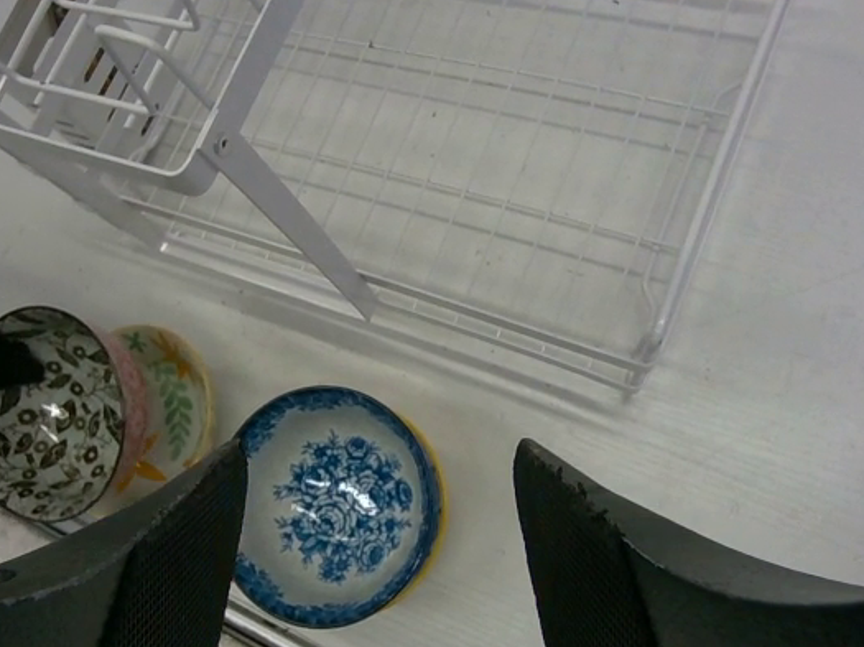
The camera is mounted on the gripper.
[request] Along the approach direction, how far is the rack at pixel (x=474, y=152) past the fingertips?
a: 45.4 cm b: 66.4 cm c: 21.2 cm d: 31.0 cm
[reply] d
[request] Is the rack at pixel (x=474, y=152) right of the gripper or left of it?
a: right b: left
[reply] a
